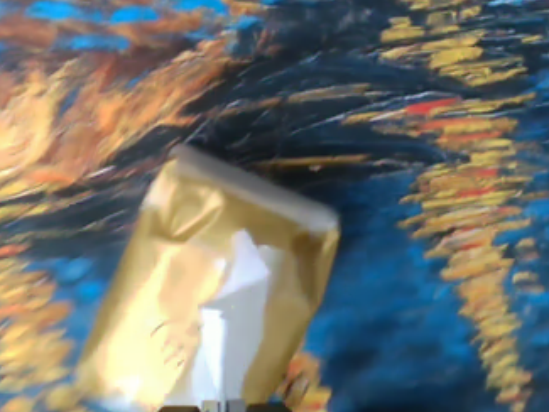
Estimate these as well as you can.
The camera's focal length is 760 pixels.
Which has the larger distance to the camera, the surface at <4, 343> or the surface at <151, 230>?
As for the surface at <4, 343> and the surface at <151, 230>, the farther away is the surface at <4, 343>.
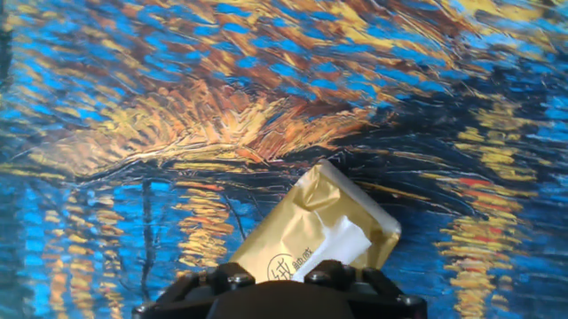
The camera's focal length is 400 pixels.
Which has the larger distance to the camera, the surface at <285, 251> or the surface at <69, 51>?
As for the surface at <285, 251> and the surface at <69, 51>, the farther away is the surface at <69, 51>.
